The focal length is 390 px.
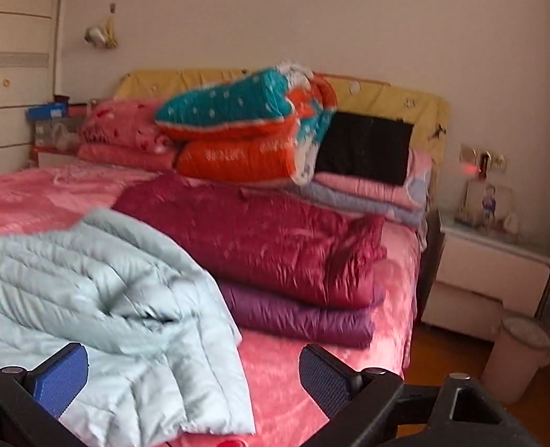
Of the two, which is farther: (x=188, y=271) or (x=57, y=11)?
(x=57, y=11)

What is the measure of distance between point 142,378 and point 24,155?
268.7cm

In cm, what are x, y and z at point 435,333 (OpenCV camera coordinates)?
(75.3, 47.1, 161.7)

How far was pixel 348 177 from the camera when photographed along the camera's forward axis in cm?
144.4

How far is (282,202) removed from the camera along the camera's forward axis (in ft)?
2.386

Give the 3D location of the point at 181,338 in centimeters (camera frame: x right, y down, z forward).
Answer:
(-10.2, 12.7, 40.5)

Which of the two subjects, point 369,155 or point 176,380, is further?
point 369,155

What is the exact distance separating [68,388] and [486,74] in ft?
6.384

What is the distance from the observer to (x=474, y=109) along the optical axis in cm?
159.0

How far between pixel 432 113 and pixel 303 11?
82.1 centimetres

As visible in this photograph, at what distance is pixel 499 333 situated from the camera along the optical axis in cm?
119.0

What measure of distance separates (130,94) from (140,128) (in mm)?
695

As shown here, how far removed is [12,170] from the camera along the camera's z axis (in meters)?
2.287

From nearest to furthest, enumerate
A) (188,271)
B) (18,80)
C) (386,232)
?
(188,271)
(386,232)
(18,80)

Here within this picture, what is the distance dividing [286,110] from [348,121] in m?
0.340

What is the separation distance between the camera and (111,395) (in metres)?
0.343

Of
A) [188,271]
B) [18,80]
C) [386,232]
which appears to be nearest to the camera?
[188,271]

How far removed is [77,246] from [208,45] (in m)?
1.860

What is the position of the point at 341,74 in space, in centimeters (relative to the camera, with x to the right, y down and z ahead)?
(34.9, -73.5, 179.9)

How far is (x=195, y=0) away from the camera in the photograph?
6.548 ft

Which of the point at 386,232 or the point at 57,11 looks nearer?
the point at 386,232

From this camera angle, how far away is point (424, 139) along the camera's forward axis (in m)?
1.624

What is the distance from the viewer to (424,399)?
85mm
